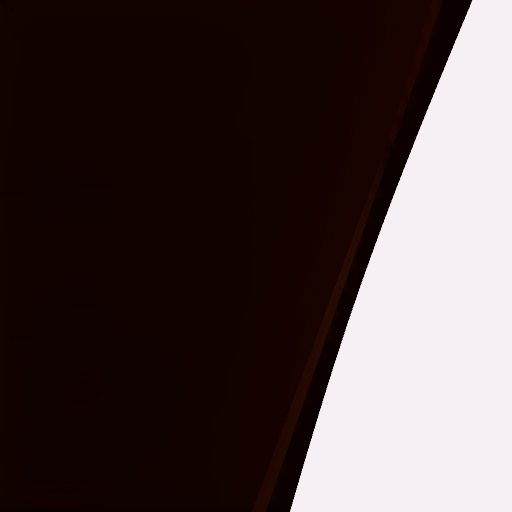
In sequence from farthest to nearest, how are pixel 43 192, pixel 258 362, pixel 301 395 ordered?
pixel 301 395 > pixel 258 362 > pixel 43 192

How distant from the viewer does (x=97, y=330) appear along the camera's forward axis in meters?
0.08

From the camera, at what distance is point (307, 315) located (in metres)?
0.67

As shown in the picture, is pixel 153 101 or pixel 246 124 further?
pixel 246 124

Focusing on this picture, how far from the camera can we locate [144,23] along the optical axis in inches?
2.38

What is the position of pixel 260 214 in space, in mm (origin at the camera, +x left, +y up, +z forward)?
(-4, 36, 162)

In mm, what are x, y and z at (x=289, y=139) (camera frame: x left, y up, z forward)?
(-30, 103, 167)

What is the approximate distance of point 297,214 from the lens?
0.808 ft

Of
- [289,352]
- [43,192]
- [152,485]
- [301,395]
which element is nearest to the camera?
[43,192]

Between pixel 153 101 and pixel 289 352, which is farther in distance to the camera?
pixel 289 352

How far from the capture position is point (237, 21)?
0.290 ft

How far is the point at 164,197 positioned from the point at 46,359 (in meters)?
0.07

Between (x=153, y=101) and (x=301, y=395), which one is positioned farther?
(x=301, y=395)

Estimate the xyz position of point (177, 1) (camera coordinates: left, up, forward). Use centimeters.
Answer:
(2.7, 8.9, 6.6)

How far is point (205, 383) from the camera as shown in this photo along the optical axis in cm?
16.8

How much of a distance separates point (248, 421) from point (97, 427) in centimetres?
36.7

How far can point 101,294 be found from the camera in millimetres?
73

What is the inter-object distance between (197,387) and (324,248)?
0.47 m

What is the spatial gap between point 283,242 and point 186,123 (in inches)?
6.63

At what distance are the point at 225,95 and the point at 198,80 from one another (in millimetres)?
18

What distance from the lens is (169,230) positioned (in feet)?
0.30

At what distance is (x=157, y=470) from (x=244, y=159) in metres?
0.24

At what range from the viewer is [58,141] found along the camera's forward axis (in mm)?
52
